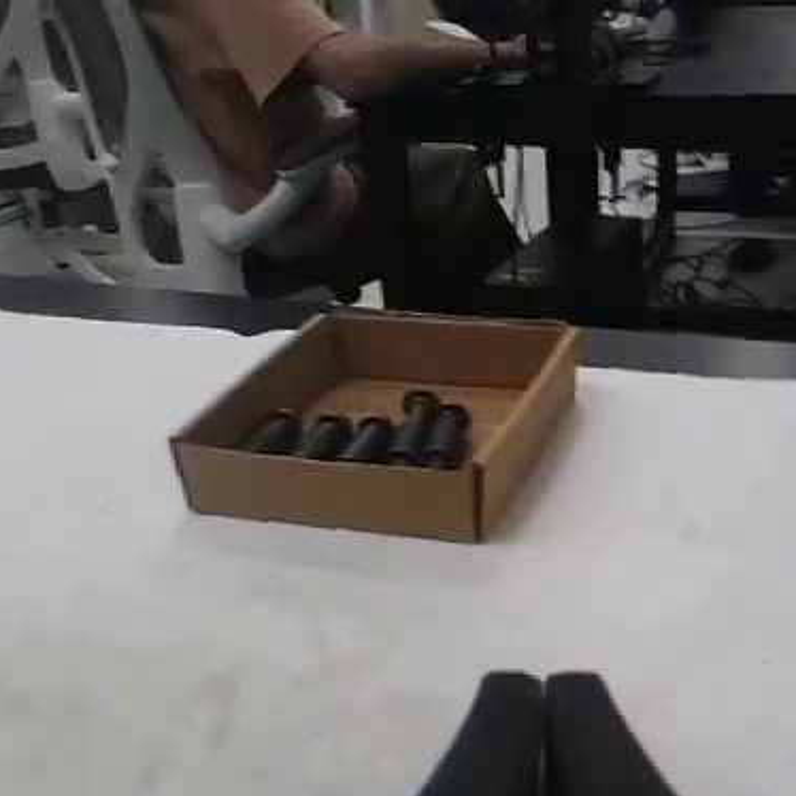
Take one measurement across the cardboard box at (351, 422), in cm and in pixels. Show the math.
Actual span ≈ 16.9 cm
Edge pixels: (200, 414), (553, 434)
Apparent span = √((553 − 200)² + (434 − 414)²) = 354 px
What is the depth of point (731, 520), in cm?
46.1
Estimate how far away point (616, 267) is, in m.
2.027
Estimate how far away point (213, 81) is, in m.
1.583
